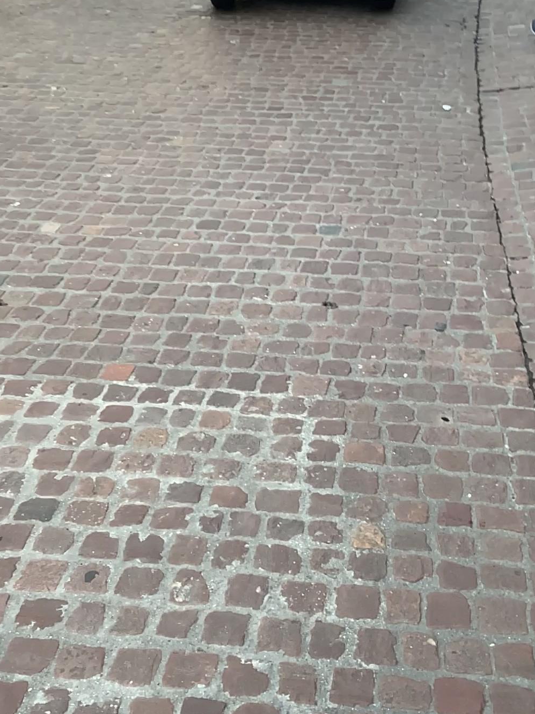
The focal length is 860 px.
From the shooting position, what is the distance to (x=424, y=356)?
8.82 feet

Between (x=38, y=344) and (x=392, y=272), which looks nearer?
(x=38, y=344)

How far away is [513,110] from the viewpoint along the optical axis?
475 centimetres

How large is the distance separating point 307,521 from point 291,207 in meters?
1.96

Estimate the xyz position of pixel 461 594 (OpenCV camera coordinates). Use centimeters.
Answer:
(42, 52, 186)

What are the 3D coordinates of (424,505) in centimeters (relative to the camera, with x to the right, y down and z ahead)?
(39, 37, 211)

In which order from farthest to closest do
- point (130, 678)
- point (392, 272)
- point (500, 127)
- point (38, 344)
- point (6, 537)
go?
point (500, 127), point (392, 272), point (38, 344), point (6, 537), point (130, 678)

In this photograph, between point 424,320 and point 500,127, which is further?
point 500,127

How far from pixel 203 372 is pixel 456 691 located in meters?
1.31

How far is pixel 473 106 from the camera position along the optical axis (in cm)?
483

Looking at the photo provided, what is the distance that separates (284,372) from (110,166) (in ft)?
6.58

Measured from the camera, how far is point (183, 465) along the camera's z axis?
7.49 feet

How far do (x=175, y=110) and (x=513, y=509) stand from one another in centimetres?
354

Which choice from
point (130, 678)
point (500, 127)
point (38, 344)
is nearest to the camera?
point (130, 678)

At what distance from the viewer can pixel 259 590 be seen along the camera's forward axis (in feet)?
6.22

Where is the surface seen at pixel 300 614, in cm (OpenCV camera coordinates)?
(7, 55, 183)

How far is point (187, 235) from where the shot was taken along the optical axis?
3.52m

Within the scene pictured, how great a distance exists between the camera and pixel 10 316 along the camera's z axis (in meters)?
3.02

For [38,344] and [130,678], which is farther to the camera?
[38,344]

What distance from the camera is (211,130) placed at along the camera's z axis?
15.1 ft

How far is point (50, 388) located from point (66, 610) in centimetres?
91

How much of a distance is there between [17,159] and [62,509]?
2.70 metres

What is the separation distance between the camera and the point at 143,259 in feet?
11.0
